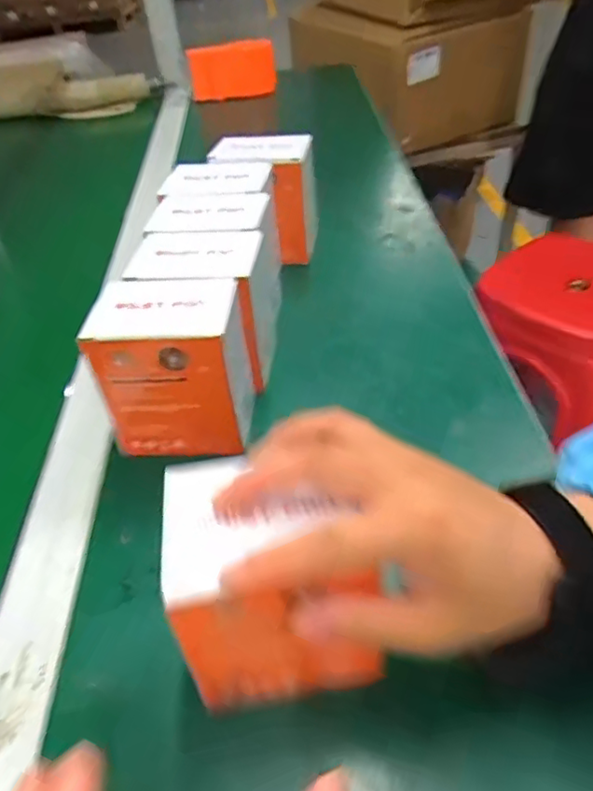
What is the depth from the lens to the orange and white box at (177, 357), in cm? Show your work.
Edge pixels: (79, 349), (247, 350)
True size parallel to the image plane ≈ 11.3 cm
Size in the image = √((247 − 79)² + (350 − 349)²) = 168 px
Focal length ≈ 600 px
Distance from the camera = focal length × true size / size in the image = 600 × 11.3 / 168 = 40.4 cm
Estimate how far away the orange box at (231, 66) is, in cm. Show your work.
Edge pixels: (190, 78), (275, 65)
True size parallel to the image plane ≈ 14.4 cm
Size in the image = √((275 − 190)² + (78 − 65)²) = 86 px
Distance from the camera = focal length × true size / size in the image = 600 × 14.4 / 86 = 100.5 cm
